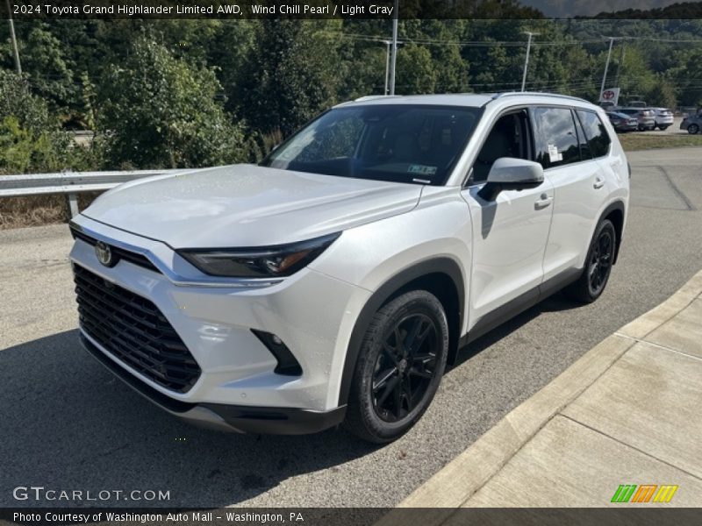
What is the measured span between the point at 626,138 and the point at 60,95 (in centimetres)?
4664

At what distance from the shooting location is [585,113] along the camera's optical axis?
4723 millimetres

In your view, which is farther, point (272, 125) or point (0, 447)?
point (272, 125)

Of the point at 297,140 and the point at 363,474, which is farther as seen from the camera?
the point at 297,140

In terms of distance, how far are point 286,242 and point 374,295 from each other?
51 centimetres

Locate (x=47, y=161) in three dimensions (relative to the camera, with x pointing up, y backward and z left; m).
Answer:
(1.58, -8.15, 4.72)

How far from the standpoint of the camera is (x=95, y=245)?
2586 mm

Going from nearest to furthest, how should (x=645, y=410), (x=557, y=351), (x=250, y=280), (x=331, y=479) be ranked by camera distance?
(x=250, y=280) < (x=331, y=479) < (x=645, y=410) < (x=557, y=351)

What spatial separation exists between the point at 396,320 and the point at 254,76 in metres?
30.3

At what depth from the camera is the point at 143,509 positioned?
2.39m

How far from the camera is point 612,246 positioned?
16.9ft

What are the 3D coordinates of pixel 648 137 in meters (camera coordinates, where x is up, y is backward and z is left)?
(7.73, -32.12, -18.23)

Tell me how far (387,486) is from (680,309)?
12.4 feet

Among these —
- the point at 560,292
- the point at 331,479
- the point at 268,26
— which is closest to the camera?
the point at 331,479

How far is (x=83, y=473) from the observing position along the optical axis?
101 inches

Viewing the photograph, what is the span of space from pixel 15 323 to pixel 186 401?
8.91 feet

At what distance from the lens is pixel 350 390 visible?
8.20 ft

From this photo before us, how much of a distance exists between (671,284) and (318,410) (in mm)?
4911

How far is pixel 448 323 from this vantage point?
315 centimetres

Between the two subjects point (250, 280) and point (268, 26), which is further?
point (268, 26)

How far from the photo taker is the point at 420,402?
300 centimetres

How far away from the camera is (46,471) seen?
2.59 m

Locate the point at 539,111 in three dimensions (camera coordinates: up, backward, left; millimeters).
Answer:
(1132, -3916, -1408)
